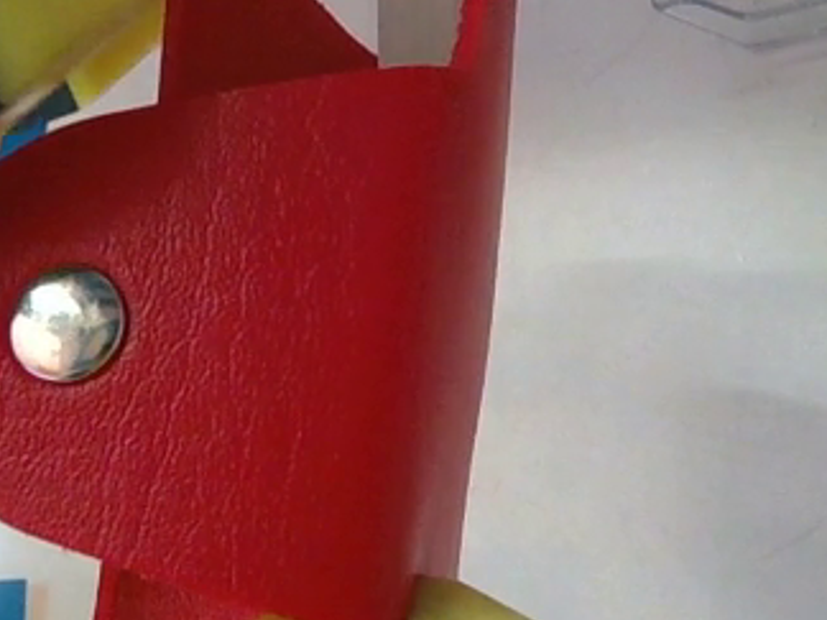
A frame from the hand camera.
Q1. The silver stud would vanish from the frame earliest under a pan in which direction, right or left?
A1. right

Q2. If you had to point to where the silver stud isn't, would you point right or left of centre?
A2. right

